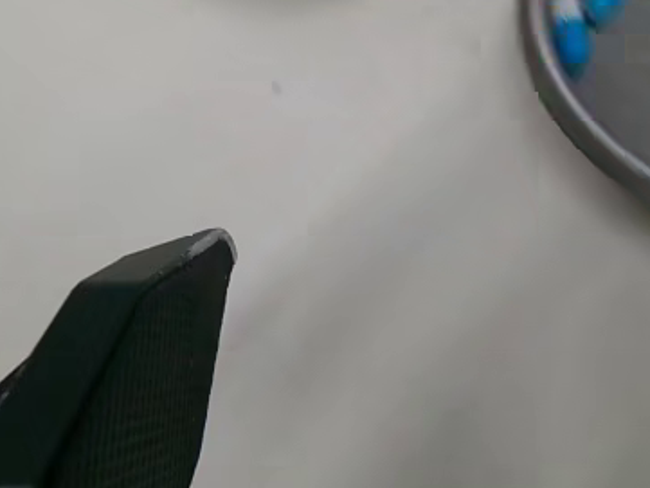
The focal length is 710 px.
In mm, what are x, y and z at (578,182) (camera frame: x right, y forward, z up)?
(61, 163, 15)

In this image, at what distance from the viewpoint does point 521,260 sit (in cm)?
15.9

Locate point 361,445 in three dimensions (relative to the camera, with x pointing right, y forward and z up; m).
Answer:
(0.008, 0.149, -0.042)

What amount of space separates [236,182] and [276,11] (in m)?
0.05

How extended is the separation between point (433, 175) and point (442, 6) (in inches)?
1.90

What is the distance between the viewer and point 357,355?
158mm

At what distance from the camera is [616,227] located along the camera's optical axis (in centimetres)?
15.8

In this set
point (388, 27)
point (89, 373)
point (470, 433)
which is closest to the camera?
point (89, 373)

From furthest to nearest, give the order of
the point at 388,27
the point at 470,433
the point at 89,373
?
the point at 388,27 → the point at 470,433 → the point at 89,373

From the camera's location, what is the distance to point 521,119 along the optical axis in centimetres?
17.0

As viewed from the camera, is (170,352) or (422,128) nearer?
(170,352)

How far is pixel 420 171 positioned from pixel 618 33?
60 millimetres

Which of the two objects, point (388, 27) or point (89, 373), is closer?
point (89, 373)

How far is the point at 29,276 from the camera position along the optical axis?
190 millimetres

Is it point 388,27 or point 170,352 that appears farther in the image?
point 388,27

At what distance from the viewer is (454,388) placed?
0.15 metres

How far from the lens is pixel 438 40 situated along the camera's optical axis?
17.9cm

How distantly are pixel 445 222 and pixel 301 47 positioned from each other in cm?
6.2

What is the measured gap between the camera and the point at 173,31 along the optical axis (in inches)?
7.80

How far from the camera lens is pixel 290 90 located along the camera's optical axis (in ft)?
0.60

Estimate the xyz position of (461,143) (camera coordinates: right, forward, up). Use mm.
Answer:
(34, 171, 25)

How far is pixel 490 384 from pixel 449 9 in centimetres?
9.8
